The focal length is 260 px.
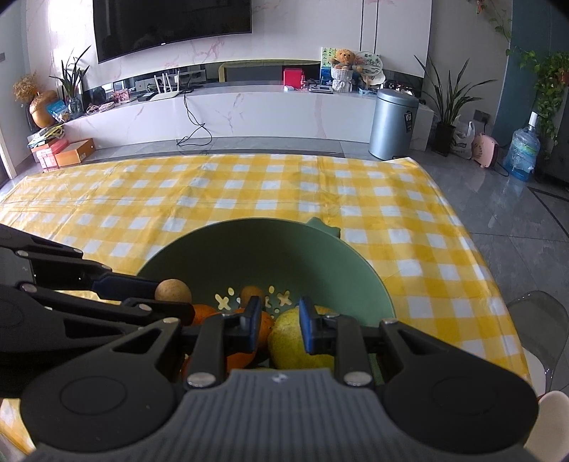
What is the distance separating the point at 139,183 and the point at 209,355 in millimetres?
474

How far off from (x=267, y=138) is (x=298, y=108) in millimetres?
275

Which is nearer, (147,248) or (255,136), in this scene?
(147,248)

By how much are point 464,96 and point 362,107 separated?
2.757 feet

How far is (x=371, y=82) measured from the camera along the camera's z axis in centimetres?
146.0

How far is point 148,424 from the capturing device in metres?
0.038

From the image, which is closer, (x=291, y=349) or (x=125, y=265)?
(x=291, y=349)

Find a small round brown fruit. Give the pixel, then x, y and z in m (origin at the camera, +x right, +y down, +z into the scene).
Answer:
(173, 291), at (-0.069, 0.034, 0.161)

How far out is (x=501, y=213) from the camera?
1.099 metres

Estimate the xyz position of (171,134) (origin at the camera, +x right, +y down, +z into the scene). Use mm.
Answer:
(-740, -713, 1616)

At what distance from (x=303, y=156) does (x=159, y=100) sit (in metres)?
1.470

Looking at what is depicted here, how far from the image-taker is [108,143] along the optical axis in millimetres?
1644

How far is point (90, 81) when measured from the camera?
4.948 feet

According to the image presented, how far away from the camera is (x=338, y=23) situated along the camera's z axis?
50.17 inches

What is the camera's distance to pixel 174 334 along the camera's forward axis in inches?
3.07

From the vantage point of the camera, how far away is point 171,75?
152.6 cm

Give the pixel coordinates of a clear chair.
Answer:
(533, 309)

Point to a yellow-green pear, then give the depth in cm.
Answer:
[292,338], 17.7 cm

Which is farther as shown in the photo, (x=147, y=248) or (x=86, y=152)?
(x=86, y=152)

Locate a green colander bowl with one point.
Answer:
(249,227)

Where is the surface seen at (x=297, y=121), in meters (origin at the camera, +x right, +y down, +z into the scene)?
(0.106, -0.737, 1.547)
